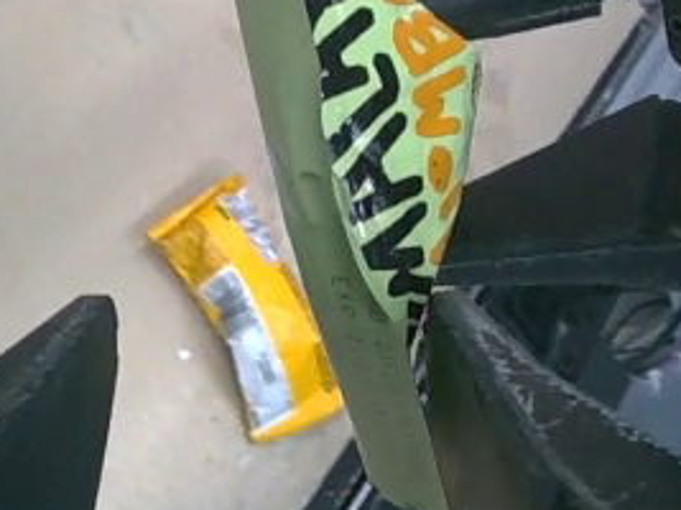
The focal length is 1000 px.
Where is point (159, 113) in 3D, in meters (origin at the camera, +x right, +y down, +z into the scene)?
(-0.091, -0.071, 0.493)

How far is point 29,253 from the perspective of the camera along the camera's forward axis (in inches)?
17.12

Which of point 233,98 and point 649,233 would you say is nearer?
point 649,233

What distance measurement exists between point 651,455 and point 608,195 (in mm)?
89

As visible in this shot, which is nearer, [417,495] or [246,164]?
[417,495]

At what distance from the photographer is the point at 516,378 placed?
0.352 ft

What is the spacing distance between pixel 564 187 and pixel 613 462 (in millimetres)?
98

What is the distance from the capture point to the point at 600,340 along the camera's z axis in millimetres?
655

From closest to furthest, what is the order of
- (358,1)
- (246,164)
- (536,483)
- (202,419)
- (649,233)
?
(536,483) → (358,1) → (649,233) → (202,419) → (246,164)

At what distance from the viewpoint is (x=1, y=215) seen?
430 mm

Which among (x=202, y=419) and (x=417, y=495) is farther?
(x=202, y=419)

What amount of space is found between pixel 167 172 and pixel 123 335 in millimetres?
84

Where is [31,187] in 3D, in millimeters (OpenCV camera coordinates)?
(-138, -31, 441)

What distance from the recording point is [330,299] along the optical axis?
0.435 ft

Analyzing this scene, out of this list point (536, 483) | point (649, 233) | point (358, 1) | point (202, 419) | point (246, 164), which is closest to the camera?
point (536, 483)

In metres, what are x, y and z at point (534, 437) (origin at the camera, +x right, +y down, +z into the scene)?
(0.017, 0.016, 0.091)

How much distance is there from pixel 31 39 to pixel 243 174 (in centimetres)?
12.7

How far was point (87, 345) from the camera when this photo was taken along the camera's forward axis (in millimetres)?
123

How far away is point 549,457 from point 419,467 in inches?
2.14

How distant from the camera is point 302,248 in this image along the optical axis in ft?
0.43

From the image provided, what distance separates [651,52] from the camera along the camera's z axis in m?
0.80

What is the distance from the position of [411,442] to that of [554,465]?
0.179 feet

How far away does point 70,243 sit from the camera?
448mm
